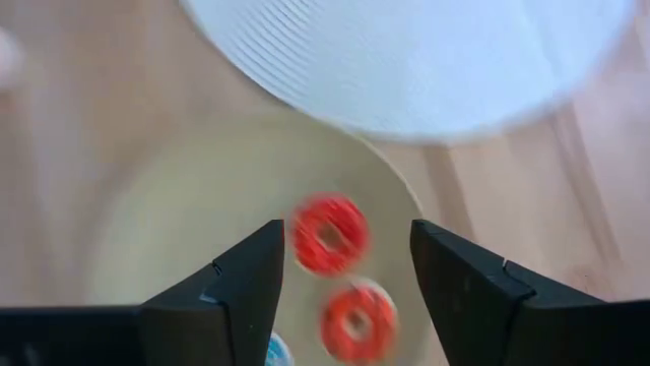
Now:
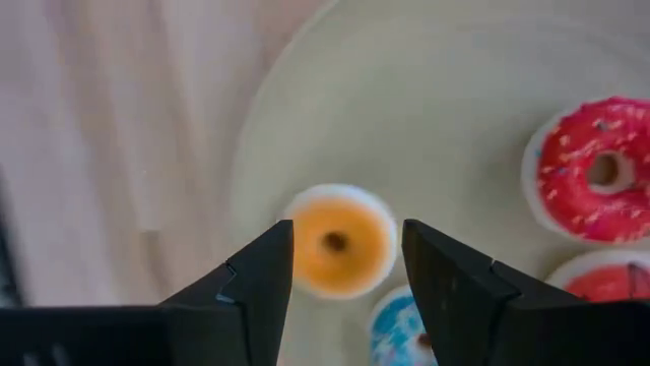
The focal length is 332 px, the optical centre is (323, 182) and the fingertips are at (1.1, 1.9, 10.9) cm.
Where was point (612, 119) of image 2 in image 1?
[324, 208]
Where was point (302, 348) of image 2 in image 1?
out of view
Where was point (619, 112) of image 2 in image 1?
[326, 204]
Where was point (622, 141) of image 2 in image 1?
[331, 219]
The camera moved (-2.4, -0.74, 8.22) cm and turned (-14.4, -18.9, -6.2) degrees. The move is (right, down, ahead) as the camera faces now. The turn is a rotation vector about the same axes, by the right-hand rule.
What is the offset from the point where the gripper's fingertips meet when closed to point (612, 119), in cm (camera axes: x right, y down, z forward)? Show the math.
Same point in image 1: (324, 208)
Lens distortion: small
Corrected for the turn = (324, 208) rotated by (14.4, 18.9, 6.2) degrees = (441, 129)
Disparity in x = 441 - 612 = -171 px
Pixels from centre = 441 - 323 = 118 px
Depth = (focal length · move right - pixels from centre · move ahead) / disparity = (332 · (-2.4) - 118 · 8.22) / (-171) = (-796.8 - 969.96) / (-171) = -1766.76 / (-171) = 10.3 cm
Right of the camera = (x - centre x) · depth / focal length = (612 - 323) · 10.3 / 332 = 9.0 cm
Down from the camera = (y - centre y) · depth / focal length = (119 - 182) · 10.3 / 332 = -2.0 cm
From the fingertips = (right, down, depth) - fingertips = (9.0, -2.0, 10.3) - (1.1, 1.9, 10.9) = (7.9, -3.9, -0.6) cm
Between the fingers? no
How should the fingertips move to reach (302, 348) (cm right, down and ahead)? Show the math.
Same point in image 1: out of view, so can't triangulate
Estimated depth ≈ 14.6 cm
Right of the camera = (x - centre x) · depth / focal length = (302 - 323) · 14.6 / 332 = -0.9 cm
Down from the camera = (y - centre y) · depth / focal length = (348 - 182) · 14.6 / 332 = 7.3 cm
From the fingertips = (right, down, depth) - fingertips = (-0.9, 7.3, 14.6) - (1.1, 1.9, 10.9) = (-2.0, 5.4, 3.7) cm
Between the fingers? no
